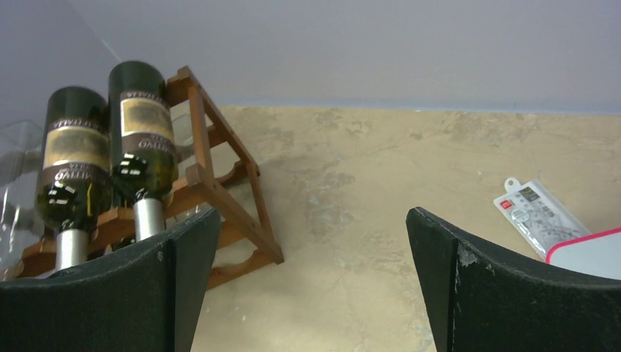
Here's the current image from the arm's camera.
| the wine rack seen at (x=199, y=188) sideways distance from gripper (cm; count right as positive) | -12.7 |
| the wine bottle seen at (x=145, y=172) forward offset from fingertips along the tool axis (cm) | 14.6 |
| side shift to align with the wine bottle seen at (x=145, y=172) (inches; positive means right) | -7.4 |
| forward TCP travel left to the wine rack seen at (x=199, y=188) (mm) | 130 |
